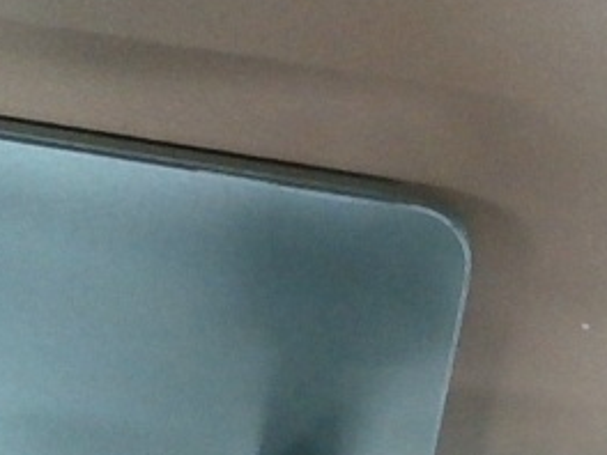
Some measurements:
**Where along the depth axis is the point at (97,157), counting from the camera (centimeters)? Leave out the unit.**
14.3

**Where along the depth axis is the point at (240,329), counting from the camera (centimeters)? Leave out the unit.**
15.0

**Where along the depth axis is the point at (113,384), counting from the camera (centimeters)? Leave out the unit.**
15.8

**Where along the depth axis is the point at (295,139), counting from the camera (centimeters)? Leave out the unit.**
14.4

